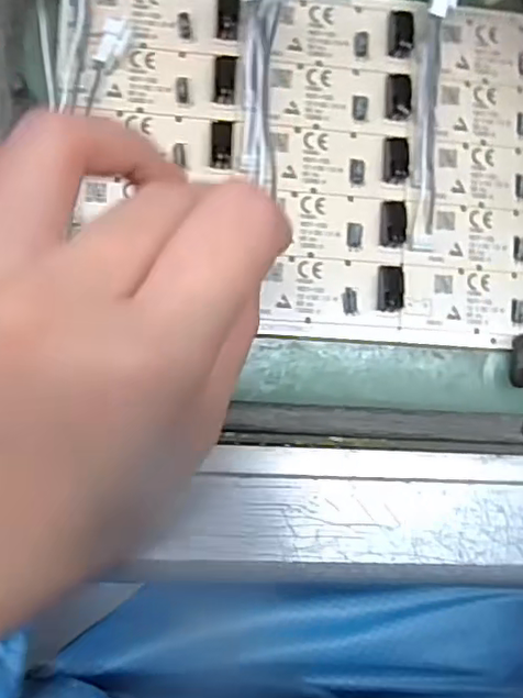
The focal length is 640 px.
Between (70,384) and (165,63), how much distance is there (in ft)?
0.54

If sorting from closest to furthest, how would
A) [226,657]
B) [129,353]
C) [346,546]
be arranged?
[129,353]
[346,546]
[226,657]

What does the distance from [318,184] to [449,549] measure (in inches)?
5.59

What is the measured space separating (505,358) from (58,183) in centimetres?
17.8

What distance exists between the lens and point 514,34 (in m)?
0.26

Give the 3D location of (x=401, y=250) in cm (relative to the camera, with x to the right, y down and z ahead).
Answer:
(5.3, -3.7, 24.6)

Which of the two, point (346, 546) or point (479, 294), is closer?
point (346, 546)

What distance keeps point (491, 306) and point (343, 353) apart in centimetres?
6.1

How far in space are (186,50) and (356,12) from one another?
0.218 ft

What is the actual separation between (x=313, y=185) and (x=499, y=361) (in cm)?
9.7

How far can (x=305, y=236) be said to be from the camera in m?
0.24

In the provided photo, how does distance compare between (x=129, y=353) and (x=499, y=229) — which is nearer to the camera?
(x=129, y=353)

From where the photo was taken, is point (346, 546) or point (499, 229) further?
point (499, 229)

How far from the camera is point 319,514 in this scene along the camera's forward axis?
0.22 metres

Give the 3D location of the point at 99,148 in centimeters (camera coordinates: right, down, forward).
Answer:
(-3.8, -4.7, 15.3)

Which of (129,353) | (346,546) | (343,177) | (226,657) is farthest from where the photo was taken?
(226,657)

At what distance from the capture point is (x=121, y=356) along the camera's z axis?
0.399 feet

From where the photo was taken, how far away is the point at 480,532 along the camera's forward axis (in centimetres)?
22.9

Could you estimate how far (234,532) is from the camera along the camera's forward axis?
0.22 meters

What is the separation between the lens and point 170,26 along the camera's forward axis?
24.4 centimetres

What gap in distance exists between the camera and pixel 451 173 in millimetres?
252

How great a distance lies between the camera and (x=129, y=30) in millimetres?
236

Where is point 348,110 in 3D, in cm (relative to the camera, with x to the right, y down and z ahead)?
(3.3, -8.9, 24.9)
